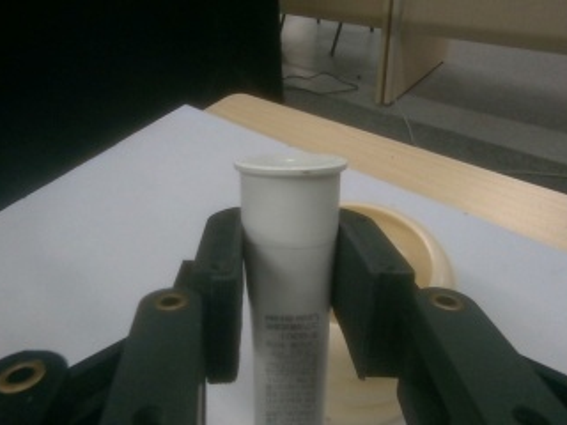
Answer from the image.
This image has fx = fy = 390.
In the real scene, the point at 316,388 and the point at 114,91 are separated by 710 mm, point to point.
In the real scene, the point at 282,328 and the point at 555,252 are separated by 311 mm, point to point.
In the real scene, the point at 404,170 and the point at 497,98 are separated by 1643 mm, point to point.
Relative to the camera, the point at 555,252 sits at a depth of 313 mm.
